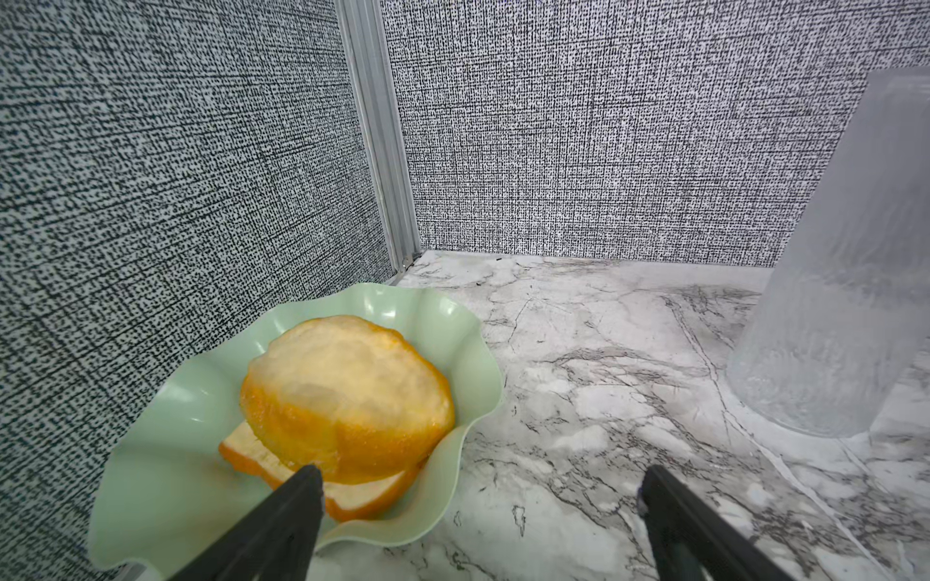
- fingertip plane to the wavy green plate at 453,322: 166 mm.
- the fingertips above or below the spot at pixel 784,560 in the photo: Above.
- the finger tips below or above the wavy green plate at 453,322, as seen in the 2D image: Below.
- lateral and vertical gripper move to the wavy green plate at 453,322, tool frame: Left by 18 mm, down by 51 mm.
